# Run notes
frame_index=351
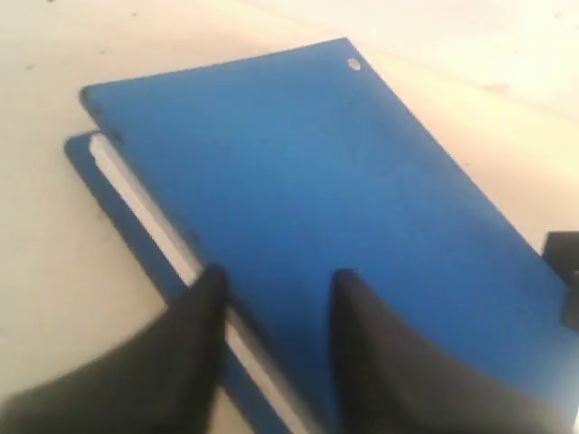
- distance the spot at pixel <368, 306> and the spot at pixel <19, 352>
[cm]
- 9.9 cm
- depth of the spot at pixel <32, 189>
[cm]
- 15.4 cm
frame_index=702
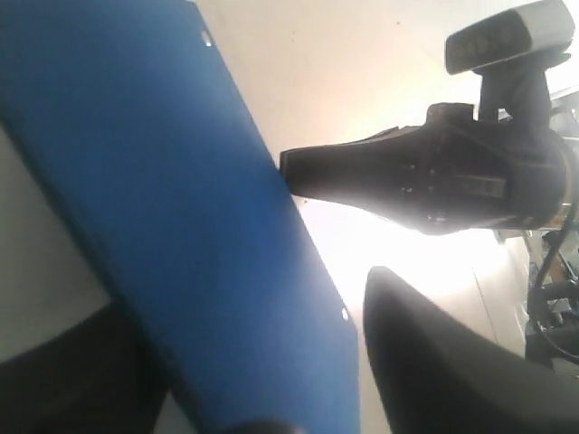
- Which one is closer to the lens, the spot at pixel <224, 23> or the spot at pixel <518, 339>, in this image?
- The spot at pixel <224, 23>
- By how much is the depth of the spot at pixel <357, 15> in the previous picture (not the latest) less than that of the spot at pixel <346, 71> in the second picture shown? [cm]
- 16.7 cm
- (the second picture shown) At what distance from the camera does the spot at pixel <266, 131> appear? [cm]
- 27.8 cm
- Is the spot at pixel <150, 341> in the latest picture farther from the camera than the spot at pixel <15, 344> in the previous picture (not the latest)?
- No
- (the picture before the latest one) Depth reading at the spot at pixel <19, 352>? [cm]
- 12.7 cm
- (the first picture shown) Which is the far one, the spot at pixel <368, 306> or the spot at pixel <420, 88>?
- The spot at pixel <420, 88>
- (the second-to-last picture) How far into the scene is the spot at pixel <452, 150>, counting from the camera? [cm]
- 28.0 cm
